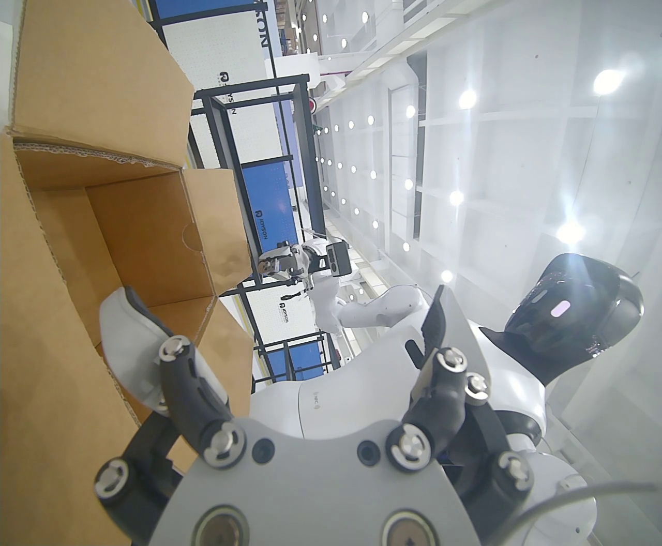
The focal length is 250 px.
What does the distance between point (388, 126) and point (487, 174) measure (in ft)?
9.978

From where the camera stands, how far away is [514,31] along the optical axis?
342.1 cm

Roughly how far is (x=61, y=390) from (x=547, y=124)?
18.164 ft

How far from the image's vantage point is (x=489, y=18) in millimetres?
3646

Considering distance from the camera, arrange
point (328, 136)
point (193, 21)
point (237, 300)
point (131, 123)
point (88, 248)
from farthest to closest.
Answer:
point (328, 136) → point (237, 300) → point (193, 21) → point (88, 248) → point (131, 123)

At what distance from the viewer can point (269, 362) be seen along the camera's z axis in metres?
2.936

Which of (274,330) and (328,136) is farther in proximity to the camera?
(328,136)

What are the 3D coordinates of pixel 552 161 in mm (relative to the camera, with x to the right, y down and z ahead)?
(3679, -1814, 3587)

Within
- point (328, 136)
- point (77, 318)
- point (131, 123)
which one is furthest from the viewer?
point (328, 136)

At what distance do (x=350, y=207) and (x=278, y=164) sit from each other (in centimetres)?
611.6

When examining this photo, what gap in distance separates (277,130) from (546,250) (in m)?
4.530

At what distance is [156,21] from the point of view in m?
1.969

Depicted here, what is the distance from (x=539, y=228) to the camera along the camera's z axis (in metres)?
3.833

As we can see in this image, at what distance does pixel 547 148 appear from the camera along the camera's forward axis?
3.575 metres

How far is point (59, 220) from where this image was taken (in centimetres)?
30.8

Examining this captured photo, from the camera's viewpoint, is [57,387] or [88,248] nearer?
[57,387]

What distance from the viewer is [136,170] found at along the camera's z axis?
31.6 cm

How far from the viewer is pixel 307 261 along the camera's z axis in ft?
1.730

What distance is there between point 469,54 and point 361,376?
20.186 ft

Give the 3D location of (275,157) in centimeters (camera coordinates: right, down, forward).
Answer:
(-44.9, -134.6, 273.8)

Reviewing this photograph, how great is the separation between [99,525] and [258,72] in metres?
3.096

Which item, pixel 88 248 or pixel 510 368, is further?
pixel 510 368

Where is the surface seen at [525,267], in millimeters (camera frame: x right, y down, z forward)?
(3637, -180, 4134)
